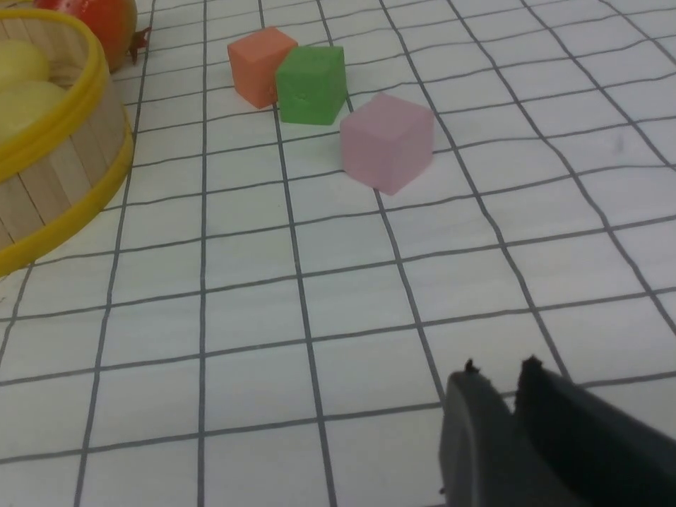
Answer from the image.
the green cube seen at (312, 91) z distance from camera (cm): 38
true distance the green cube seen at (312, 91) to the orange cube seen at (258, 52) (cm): 5
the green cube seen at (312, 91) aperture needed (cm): 4
